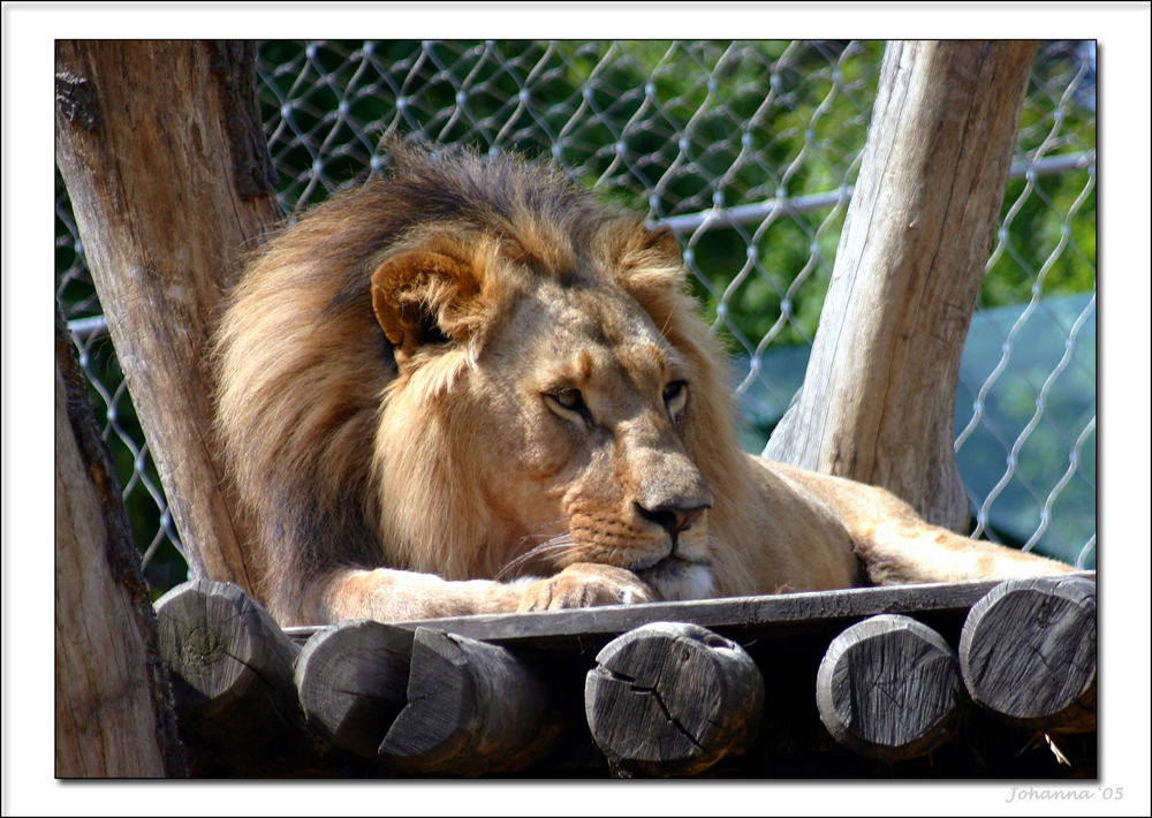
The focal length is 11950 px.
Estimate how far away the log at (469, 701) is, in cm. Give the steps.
Edge pixels: (386, 733), (560, 732)
Physical span ≈ 14.5 cm
Span in pixels = √((560 - 386)² + (733 - 732)²) = 174 px
Depth = focal length × physical span / span in pixels = 11950 × 14.5 / 174 = 995.8 cm
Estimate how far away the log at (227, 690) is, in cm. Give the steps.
Edge pixels: (212, 580), (249, 777)
Physical span ≈ 16.8 cm
Span in pixels = √((249 - 212)² + (777 - 580)²) = 200 px
Depth = focal length × physical span / span in pixels = 11950 × 16.8 / 200 = 1003.8 cm
